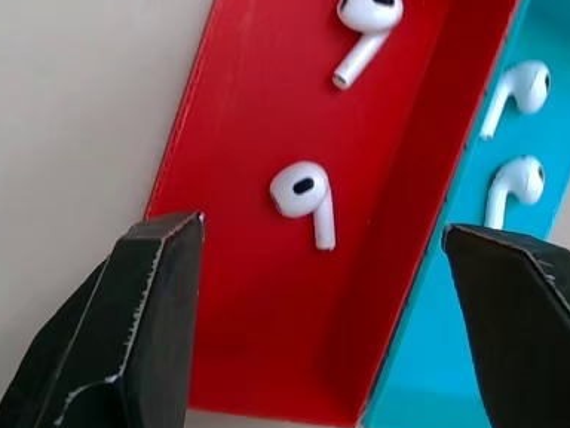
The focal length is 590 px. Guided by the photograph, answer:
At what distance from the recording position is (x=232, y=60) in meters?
0.171

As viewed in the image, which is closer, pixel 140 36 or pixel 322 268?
pixel 140 36

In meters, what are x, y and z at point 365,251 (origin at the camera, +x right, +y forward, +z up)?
(0.027, 0.194, -0.012)

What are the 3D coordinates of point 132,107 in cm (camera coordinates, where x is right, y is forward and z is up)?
(-4.3, 16.7, 3.0)

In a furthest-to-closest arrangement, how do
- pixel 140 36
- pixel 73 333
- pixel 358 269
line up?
pixel 358 269, pixel 140 36, pixel 73 333

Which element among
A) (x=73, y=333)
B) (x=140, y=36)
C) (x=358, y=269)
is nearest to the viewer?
(x=73, y=333)

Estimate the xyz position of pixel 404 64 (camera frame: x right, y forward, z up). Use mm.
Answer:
(38, 186, 48)

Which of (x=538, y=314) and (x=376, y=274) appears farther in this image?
(x=376, y=274)

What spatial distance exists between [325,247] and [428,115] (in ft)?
0.173

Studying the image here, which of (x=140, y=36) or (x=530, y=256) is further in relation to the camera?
(x=140, y=36)

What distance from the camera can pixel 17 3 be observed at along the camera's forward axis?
150 millimetres

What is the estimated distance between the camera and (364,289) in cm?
19.1

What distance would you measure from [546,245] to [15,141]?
13.6 centimetres

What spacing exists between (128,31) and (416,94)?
0.298ft

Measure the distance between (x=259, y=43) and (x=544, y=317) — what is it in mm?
124

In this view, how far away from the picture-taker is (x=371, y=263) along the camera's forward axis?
0.190m

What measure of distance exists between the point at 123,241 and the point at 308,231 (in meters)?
0.115

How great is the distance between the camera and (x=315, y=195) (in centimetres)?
17.5

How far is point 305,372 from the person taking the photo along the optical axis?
0.658 feet

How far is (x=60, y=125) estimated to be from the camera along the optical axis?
16.1 cm

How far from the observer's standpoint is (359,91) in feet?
0.604

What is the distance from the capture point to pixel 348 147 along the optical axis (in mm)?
188

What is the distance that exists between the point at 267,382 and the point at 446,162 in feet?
0.288
